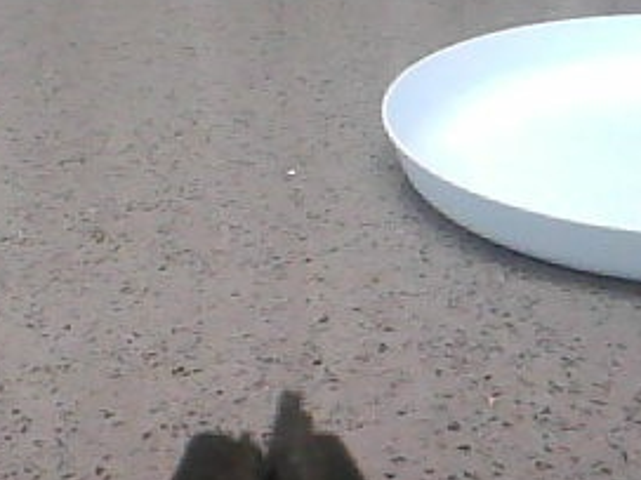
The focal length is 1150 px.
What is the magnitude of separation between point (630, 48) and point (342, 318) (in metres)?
0.205

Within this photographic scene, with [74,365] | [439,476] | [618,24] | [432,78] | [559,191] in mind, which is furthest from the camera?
[618,24]

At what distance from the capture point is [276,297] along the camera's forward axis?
30.3cm

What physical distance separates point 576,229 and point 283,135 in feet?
0.468

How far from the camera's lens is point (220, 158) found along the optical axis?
38.9 cm

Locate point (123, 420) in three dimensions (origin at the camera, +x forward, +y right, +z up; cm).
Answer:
(25.6, -4.4, -4.0)

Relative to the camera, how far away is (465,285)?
30.5 cm

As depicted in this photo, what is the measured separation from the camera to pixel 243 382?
26.7 cm

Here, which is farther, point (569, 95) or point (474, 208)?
point (569, 95)

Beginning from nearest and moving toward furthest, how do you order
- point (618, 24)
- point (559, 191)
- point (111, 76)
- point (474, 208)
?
point (474, 208)
point (559, 191)
point (618, 24)
point (111, 76)

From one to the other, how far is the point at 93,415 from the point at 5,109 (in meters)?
0.219

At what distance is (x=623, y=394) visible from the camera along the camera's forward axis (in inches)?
10.19

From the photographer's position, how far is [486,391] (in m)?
0.261

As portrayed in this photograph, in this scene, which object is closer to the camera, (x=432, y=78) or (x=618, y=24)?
(x=432, y=78)

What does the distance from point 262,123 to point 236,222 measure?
3.23 inches

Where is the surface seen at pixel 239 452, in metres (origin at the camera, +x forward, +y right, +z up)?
(0.113, -0.008, -0.021)

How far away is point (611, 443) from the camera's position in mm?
243

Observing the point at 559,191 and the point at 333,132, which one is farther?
the point at 333,132

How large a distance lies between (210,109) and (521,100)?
0.114 metres

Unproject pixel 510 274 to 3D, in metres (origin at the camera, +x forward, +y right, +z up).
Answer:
(0.311, 0.050, -0.009)

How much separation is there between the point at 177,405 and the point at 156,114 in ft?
0.637

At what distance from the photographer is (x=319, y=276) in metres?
0.312

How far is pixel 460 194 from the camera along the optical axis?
315 millimetres
